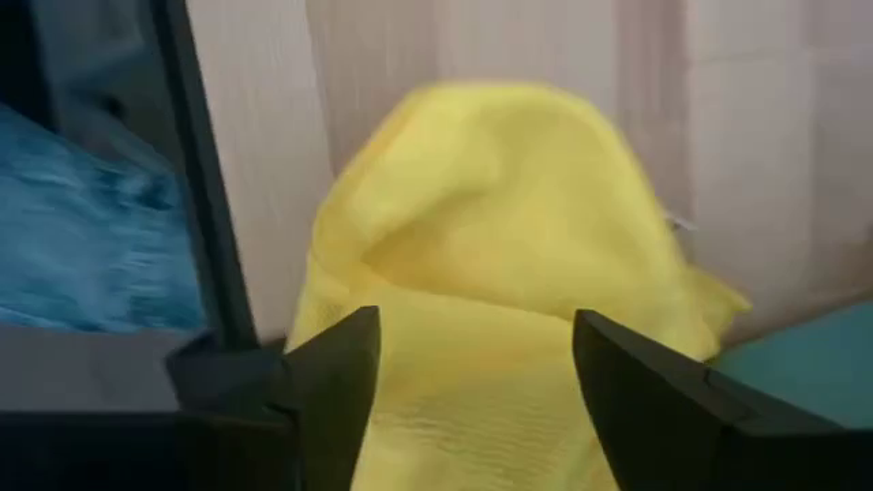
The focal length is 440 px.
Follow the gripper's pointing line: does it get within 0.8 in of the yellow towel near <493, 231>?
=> Yes.
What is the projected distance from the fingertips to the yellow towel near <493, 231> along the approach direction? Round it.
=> Approx. 6 cm.
